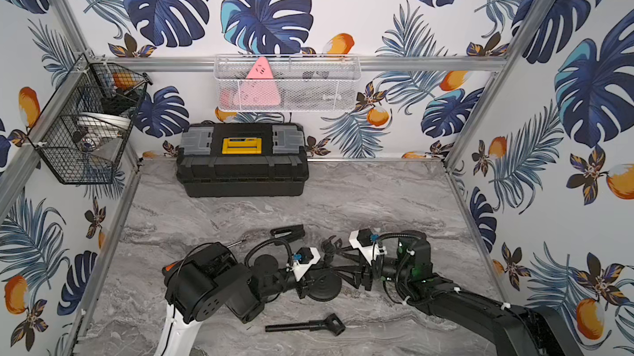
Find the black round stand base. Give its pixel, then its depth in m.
(323, 286), 0.918 m
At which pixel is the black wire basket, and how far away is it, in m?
(80, 138), 0.853 m
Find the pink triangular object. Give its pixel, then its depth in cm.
(258, 86), 93.8 cm
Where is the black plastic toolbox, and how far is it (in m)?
(215, 159), 0.993 m
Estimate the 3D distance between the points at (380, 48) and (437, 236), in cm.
59.2
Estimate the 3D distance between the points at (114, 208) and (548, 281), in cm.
128.6
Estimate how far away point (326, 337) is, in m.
0.844
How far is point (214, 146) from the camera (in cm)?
103.2
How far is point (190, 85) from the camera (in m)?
1.021
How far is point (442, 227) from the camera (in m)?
1.058
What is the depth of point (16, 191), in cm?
65.7
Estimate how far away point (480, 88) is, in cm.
103.7
